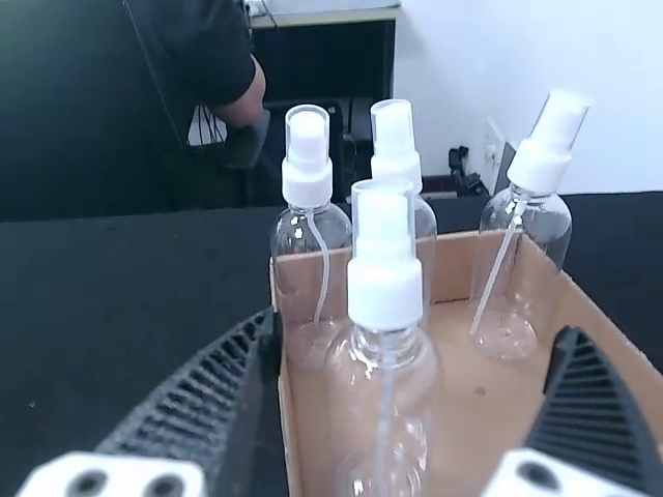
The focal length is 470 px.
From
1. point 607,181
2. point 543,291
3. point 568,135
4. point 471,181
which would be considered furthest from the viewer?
point 471,181

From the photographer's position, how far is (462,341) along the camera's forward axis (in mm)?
273

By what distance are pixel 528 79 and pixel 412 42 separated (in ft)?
1.69

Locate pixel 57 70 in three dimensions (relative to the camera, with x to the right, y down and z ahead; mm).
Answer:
(-334, -214, 589)

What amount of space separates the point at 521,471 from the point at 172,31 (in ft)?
2.17

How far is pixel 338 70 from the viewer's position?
1.46 metres

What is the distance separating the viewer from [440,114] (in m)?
1.58

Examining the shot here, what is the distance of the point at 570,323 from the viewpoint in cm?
24.2

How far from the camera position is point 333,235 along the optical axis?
0.727 ft

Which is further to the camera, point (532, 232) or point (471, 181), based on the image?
point (471, 181)

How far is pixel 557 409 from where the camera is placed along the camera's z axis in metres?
0.09

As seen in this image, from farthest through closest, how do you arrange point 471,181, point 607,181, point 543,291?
1. point 471,181
2. point 607,181
3. point 543,291

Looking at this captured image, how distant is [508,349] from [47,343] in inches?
11.24

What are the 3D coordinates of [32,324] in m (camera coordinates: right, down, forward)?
(-0.200, 0.056, 0.323)

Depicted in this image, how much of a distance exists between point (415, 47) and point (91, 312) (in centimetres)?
138.8

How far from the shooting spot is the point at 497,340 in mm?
263

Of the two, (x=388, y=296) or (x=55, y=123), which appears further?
(x=55, y=123)

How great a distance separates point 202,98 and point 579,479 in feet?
2.43

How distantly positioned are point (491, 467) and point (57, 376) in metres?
0.25

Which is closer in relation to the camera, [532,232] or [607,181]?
[532,232]

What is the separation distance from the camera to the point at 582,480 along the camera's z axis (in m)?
0.07

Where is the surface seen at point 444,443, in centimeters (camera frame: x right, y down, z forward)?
(5.7, 9.6, 22.5)

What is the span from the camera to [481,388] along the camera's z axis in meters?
0.25
